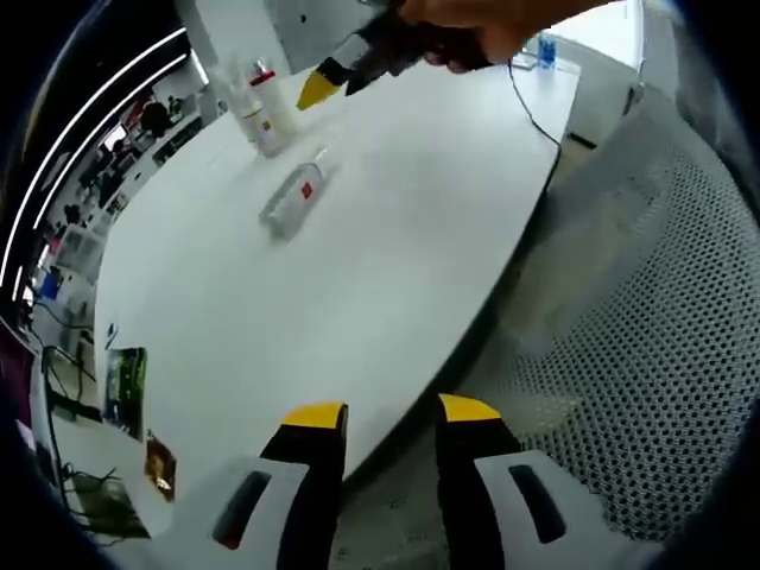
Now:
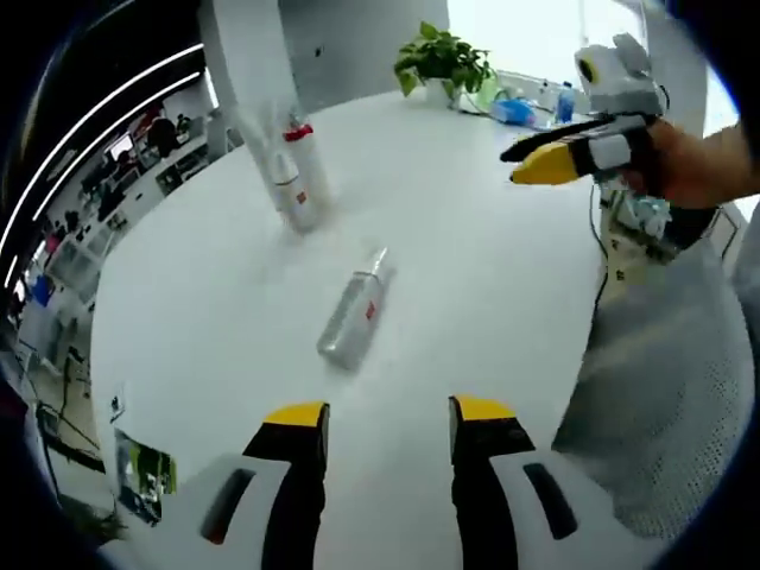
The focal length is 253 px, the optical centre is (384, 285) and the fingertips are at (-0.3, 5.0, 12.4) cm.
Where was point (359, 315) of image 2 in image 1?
[297, 193]
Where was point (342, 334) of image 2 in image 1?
[280, 207]
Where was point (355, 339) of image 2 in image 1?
[291, 211]
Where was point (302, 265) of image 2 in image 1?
[266, 177]
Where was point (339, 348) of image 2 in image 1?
[279, 217]
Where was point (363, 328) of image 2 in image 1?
[301, 205]
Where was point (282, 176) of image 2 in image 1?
[248, 110]
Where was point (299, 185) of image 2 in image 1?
[264, 116]
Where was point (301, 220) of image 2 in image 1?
[268, 144]
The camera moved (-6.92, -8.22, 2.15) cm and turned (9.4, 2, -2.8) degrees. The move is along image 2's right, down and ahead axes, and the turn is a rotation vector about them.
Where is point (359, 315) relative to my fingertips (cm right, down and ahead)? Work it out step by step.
Same point in image 1: (297, 193)
Lens distortion: too large to triangulate
Depth by eye: about 20.9 cm
Right of the camera = (x - centre x) * depth / focal length = (359 - 384) * 20.9 / 253 = -2.1 cm
Down from the camera = (y - centre y) * depth / focal length = (315 - 285) * 20.9 / 253 = 2.5 cm
Offset = (right, down, depth) - fingertips = (-2.1, 2.5, 20.9) - (-0.3, 5.0, 12.4) = (-1.8, -2.5, 8.5) cm
Would the fingertips close on that exact spot? no
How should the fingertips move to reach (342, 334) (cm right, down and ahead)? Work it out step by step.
Same point in image 1: (280, 207)
Lens distortion: too large to triangulate
Depth by eye: about 19.6 cm
Right of the camera = (x - centre x) * depth / focal length = (342 - 384) * 19.6 / 253 = -3.3 cm
Down from the camera = (y - centre y) * depth / focal length = (334 - 285) * 19.6 / 253 = 3.8 cm
Offset = (right, down, depth) - fingertips = (-3.3, 3.8, 19.6) - (-0.3, 5.0, 12.4) = (-3.0, -1.2, 7.2) cm
Would the fingertips close on that exact spot? no
